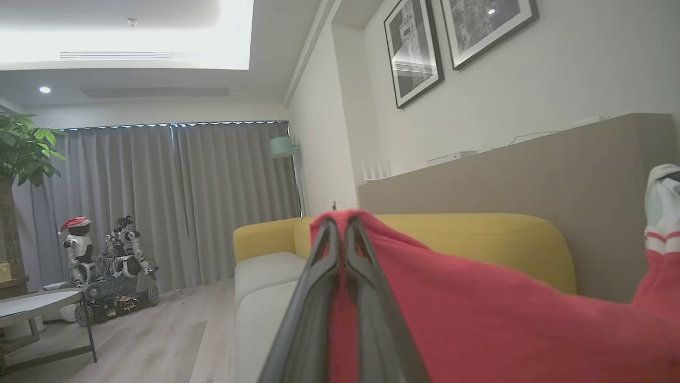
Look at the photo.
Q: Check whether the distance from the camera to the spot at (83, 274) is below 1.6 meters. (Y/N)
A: N
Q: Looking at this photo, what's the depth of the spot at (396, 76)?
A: The spot at (396, 76) sits about 174.8 centimeters away.
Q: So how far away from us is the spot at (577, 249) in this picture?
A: It's 70.0 centimeters away.
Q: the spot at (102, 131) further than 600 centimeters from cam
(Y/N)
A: N
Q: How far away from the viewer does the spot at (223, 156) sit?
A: Estimated at 356.3 centimeters.
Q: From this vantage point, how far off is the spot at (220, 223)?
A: Its depth is about 348.4 centimeters.
